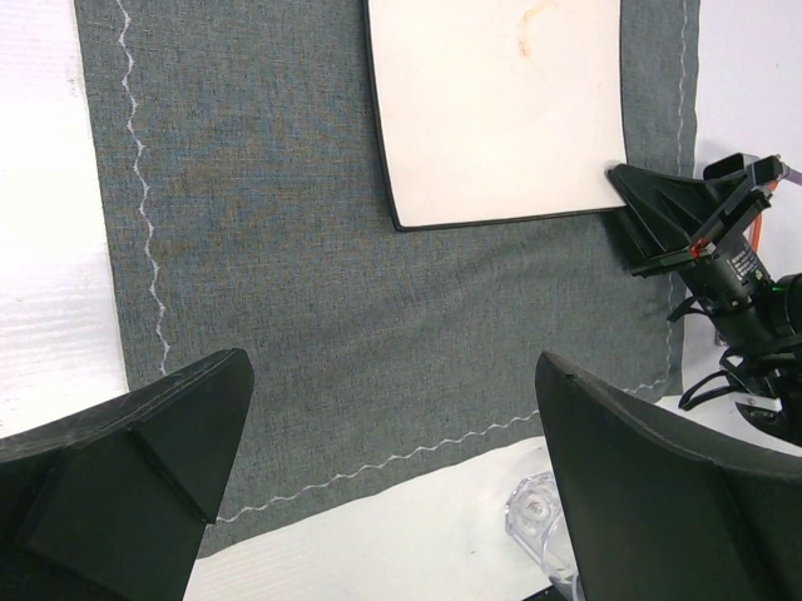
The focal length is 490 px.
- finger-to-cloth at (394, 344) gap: 0.19 m.
